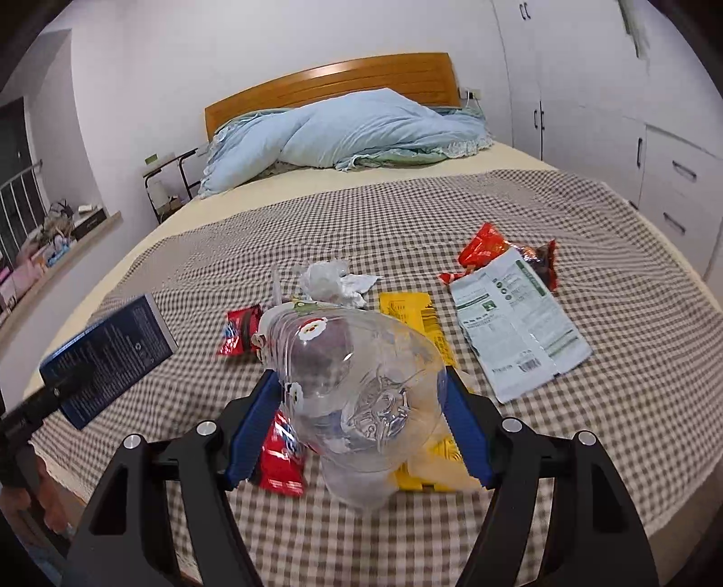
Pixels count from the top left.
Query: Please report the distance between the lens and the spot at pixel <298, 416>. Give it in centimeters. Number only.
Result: 10.8
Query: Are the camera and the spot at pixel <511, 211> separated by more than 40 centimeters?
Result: yes
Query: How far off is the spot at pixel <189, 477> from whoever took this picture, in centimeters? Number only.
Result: 5.4
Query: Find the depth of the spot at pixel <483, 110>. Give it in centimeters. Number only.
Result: 148.4
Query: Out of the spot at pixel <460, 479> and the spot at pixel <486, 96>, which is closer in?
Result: spot at pixel <460, 479>
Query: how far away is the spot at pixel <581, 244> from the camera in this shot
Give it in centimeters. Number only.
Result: 36.7
